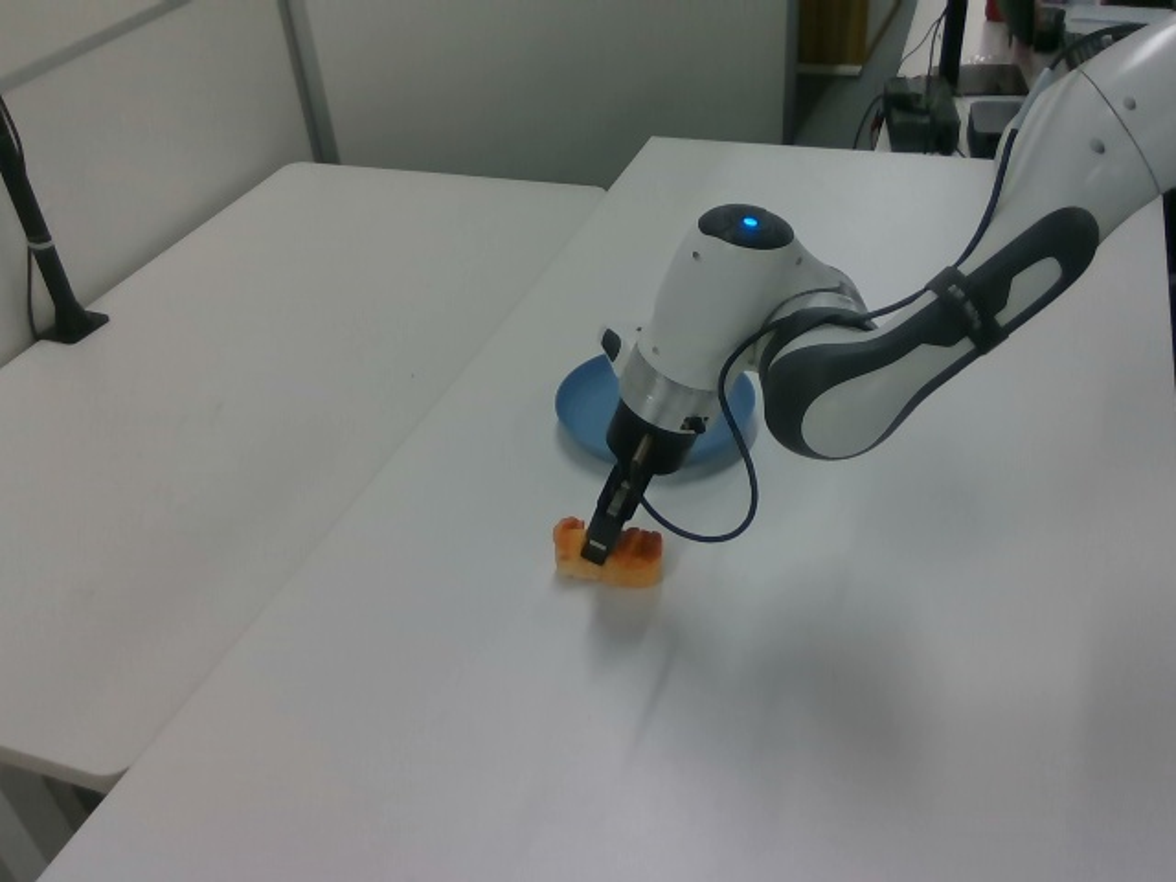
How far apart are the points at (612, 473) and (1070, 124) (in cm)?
44.7
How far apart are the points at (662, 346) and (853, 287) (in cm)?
15.9
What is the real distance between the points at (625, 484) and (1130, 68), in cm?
48.6
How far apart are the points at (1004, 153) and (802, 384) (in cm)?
21.9
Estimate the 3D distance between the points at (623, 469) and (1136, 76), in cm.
47.5
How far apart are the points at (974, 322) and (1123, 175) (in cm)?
13.9
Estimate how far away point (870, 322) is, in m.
0.850
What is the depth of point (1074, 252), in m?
0.765
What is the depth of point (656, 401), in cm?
89.6
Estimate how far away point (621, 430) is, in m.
0.938
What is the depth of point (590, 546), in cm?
101.5
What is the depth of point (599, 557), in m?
1.023
